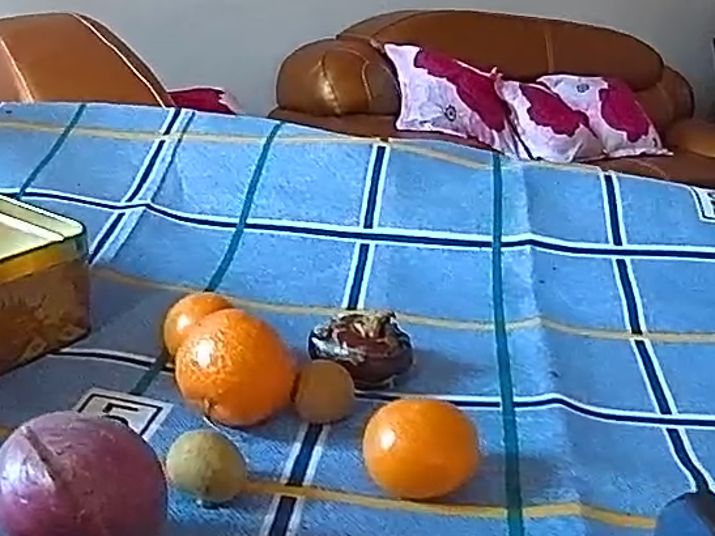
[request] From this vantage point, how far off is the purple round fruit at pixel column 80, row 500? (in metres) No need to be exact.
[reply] ~0.20 metres.
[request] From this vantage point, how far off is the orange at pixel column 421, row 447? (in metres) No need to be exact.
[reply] ~0.27 metres.
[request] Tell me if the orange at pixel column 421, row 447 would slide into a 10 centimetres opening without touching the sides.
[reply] Yes.
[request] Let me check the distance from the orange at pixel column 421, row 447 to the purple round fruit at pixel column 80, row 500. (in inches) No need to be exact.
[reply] ~5 inches.
